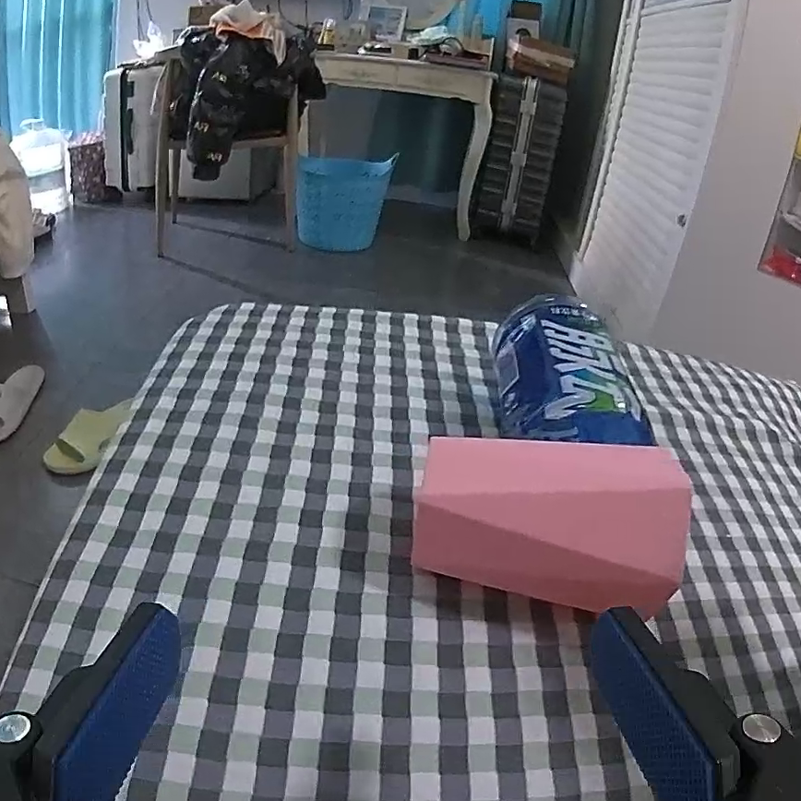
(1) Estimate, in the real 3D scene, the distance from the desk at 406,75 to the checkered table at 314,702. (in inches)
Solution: 86.3 inches
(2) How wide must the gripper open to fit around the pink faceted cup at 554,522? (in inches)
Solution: 2.3 inches
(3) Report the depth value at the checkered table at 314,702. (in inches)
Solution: 6.8 inches
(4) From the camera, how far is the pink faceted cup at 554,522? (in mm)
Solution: 182 millimetres
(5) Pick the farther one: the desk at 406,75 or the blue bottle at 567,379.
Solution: the desk
